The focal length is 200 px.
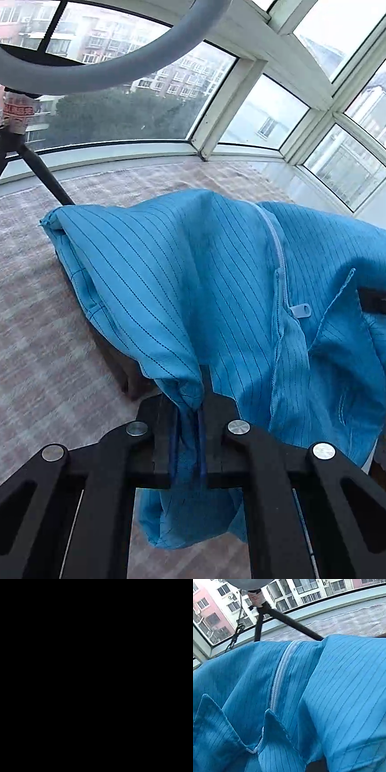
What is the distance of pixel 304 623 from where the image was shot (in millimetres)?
561

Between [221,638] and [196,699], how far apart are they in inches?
20.10

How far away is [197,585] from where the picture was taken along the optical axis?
20.97 inches

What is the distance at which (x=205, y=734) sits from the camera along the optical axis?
197 millimetres

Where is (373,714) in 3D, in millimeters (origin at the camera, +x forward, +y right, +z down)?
(71, 33, 15)

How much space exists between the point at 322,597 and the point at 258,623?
0.812ft

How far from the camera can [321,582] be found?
21.55 inches

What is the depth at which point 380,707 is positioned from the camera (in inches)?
2.79

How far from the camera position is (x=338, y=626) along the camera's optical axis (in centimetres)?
49.0

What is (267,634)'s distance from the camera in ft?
2.00

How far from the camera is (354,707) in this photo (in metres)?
0.08

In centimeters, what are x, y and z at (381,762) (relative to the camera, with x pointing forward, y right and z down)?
(6.6, 3.5, 3.5)

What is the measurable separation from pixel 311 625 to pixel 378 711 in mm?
491

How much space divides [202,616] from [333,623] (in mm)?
447

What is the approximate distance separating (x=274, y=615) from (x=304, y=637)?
0.12 metres

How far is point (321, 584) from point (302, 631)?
21.4cm

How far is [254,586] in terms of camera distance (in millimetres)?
356

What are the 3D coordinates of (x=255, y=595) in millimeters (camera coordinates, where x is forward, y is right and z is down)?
(392, -80, -169)
